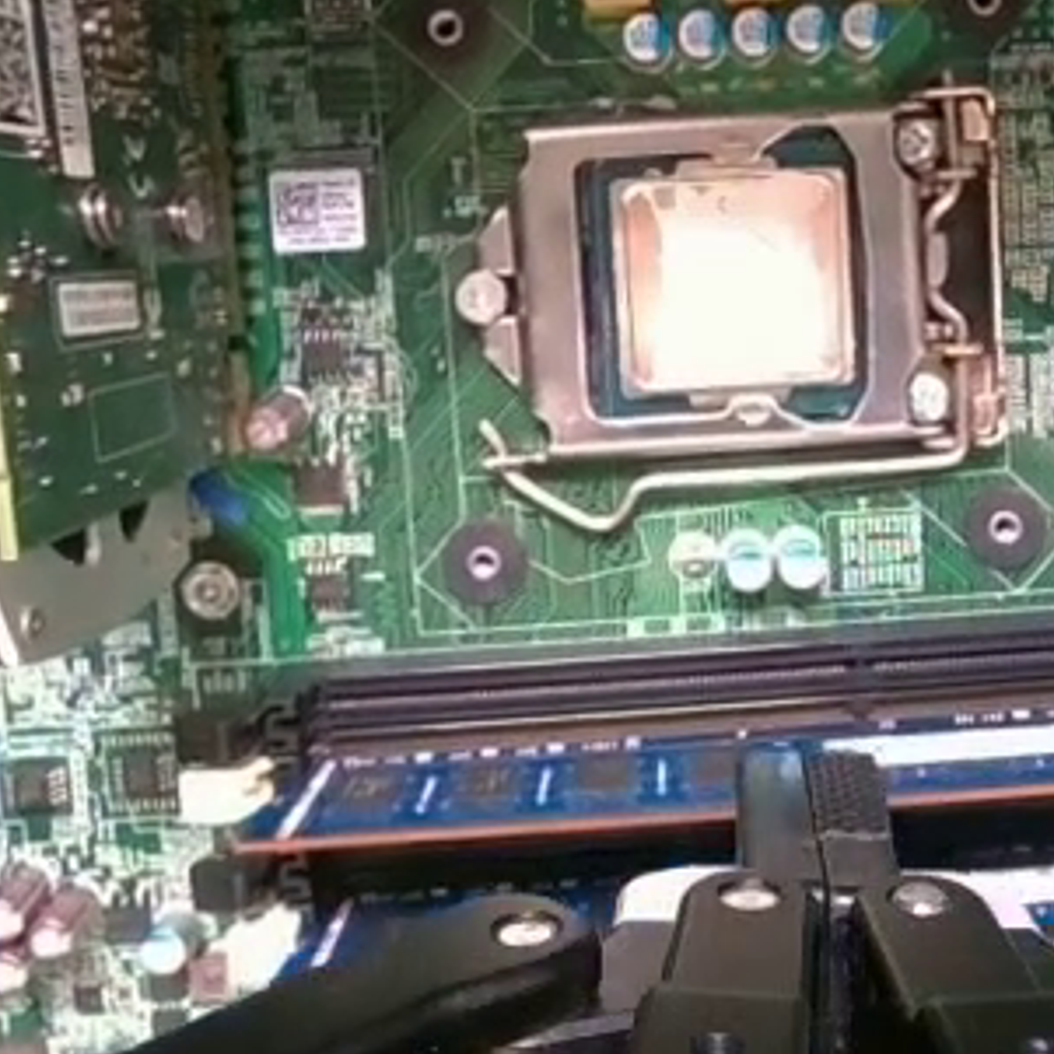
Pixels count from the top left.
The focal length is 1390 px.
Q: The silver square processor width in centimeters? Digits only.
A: 3.2
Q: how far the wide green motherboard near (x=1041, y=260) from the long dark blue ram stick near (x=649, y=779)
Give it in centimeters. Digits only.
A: 9.0
